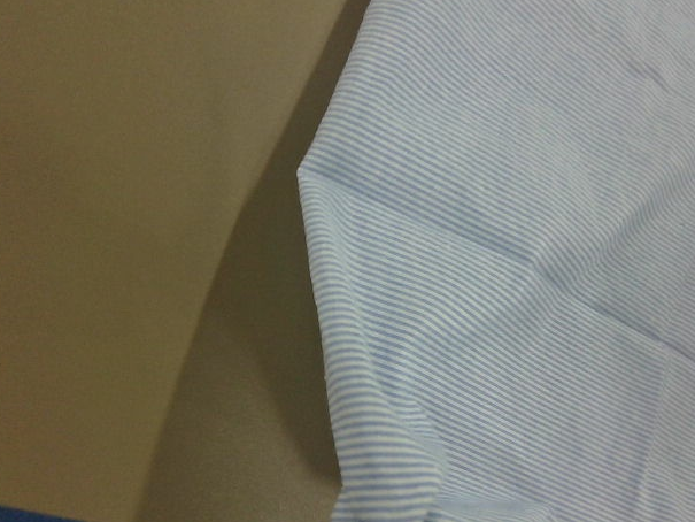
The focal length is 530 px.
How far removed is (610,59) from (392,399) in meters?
0.187

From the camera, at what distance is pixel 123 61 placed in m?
0.191

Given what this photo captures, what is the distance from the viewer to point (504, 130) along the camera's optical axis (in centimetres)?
23.0

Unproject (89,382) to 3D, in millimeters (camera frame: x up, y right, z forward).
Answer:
(-42, -90, 187)

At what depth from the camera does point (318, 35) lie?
213mm

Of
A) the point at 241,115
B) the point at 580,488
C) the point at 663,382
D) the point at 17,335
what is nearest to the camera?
the point at 17,335

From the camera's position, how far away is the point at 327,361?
0.159 m

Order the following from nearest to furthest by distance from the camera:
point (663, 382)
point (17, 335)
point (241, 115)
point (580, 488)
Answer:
1. point (17, 335)
2. point (241, 115)
3. point (580, 488)
4. point (663, 382)

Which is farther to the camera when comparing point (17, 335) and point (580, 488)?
point (580, 488)

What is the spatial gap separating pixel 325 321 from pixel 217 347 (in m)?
0.057

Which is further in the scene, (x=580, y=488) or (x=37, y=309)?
(x=580, y=488)

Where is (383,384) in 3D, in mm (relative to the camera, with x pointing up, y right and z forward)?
(-48, 14, 206)

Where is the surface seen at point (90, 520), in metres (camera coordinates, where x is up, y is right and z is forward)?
(-0.090, -0.090, 0.185)

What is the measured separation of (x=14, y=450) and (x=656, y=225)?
0.965 feet

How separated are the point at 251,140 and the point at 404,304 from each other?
86 mm

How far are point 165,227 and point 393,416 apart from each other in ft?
0.354

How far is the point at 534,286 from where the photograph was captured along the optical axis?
0.236 meters

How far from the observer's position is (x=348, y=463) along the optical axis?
14.4 cm

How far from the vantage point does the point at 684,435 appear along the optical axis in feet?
0.907

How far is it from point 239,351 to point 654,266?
0.209 m

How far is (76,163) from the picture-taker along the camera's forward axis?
0.610 ft

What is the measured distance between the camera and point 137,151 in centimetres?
19.2

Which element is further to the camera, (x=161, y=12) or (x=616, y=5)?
(x=616, y=5)
